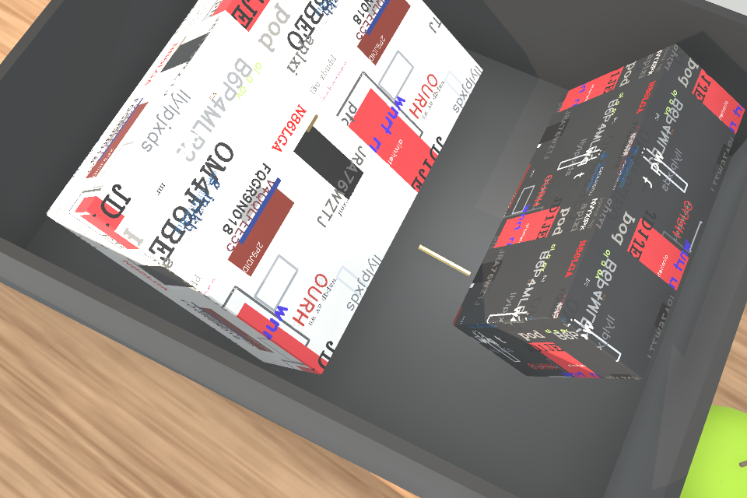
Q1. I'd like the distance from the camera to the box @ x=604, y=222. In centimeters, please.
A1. 41.3 centimetres

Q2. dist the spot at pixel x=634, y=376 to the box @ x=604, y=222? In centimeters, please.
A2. 7.9 centimetres

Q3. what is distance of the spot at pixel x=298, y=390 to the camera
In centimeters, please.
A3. 37.5 centimetres

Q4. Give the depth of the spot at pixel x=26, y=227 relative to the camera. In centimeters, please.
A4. 51.9 centimetres

